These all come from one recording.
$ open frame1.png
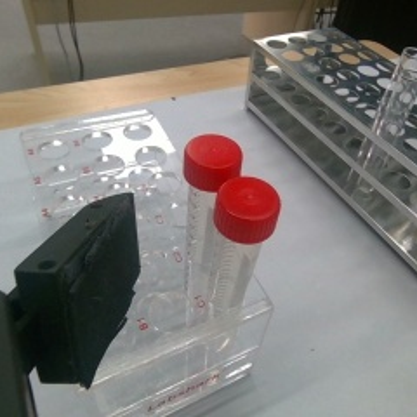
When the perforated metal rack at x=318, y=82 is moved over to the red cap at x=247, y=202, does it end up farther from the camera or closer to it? Closer.
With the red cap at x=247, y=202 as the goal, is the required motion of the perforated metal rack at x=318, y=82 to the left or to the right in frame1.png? Left.
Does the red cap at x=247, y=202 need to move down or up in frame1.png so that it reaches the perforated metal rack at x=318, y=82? Up.
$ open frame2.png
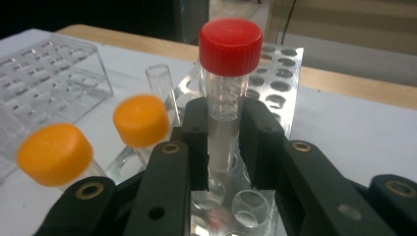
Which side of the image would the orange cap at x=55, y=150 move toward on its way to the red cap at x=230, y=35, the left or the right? Right.
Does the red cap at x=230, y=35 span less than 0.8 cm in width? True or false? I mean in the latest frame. False.
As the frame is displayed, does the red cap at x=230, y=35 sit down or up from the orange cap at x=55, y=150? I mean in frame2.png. Up.
